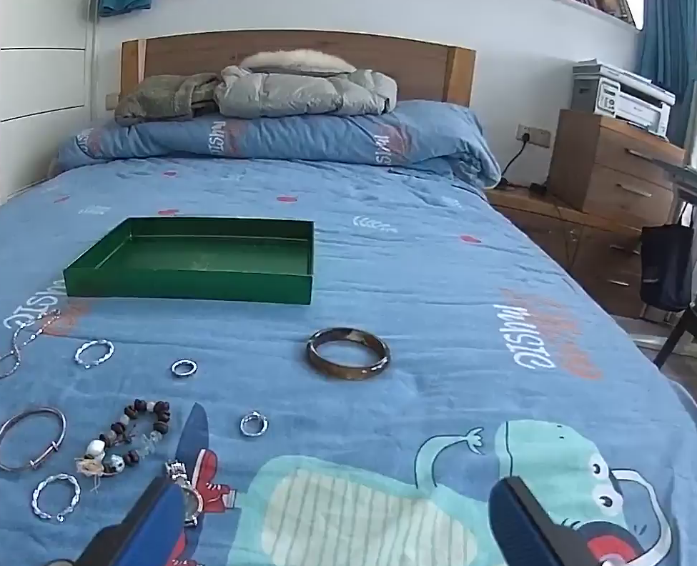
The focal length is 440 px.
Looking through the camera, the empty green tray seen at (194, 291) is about 46 cm away.
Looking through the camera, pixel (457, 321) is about 48 cm away.
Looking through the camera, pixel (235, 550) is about 21 cm away.
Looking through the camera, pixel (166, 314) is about 43 cm away.
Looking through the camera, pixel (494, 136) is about 187 cm away.
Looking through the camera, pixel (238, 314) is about 45 cm away.
